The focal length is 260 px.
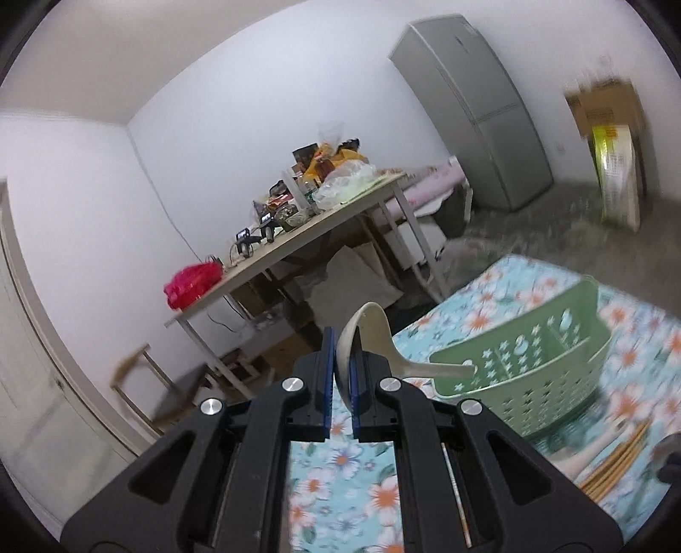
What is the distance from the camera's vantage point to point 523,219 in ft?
4.940

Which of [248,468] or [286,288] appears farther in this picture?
[286,288]

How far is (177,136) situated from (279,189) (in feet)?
4.151

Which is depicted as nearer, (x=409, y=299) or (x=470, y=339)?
(x=470, y=339)

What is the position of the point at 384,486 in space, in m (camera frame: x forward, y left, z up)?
(0.224, -0.049, -0.251)

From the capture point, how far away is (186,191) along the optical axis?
204.0cm

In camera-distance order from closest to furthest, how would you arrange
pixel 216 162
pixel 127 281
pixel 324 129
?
pixel 127 281
pixel 324 129
pixel 216 162

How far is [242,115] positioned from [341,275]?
5.525ft

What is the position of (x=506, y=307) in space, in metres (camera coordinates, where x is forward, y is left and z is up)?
(0.353, -0.261, -0.058)

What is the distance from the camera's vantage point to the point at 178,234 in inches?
84.07

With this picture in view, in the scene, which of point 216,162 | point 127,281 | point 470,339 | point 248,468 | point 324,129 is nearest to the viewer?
point 248,468

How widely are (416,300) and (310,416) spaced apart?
1.476m

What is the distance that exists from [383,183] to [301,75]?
5.813 ft

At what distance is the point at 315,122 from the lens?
6.355ft

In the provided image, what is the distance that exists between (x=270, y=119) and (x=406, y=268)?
1.668 metres

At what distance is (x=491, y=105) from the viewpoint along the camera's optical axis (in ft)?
4.585

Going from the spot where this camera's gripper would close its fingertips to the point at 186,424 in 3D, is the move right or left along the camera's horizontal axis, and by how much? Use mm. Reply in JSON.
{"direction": "left", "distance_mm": 44}

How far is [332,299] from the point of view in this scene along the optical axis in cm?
142.7

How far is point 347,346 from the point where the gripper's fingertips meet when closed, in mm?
29

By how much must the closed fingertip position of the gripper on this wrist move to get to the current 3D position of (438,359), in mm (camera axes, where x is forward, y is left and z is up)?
(84, -87, -45)

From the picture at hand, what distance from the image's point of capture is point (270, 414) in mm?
60

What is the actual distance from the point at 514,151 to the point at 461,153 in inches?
18.65

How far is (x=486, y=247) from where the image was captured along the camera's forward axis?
1.333 metres

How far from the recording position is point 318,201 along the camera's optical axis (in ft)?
3.515

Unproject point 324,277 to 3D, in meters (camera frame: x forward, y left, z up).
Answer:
(1.488, 0.099, -0.035)

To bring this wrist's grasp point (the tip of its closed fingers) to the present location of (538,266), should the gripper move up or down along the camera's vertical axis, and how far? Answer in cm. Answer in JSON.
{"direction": "up", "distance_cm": 4.3}

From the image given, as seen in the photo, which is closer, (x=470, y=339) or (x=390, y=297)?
(x=470, y=339)
